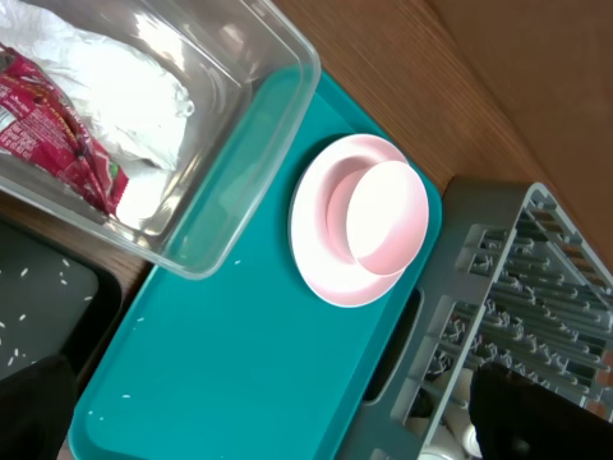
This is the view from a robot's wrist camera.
How far back from the lens is the spot at pixel 235,199?
[A] 297 millimetres [B] 579 millimetres
[A]

What is the distance between the camera and the spot at pixel 27,326?
[A] 294 millimetres [B] 614 millimetres
[A]

How far apart, point to point, are the spot at pixel 212,50 and the spot at pixel 63,179?
[A] 166 millimetres [B] 327 millimetres [C] 233 millimetres
[A]

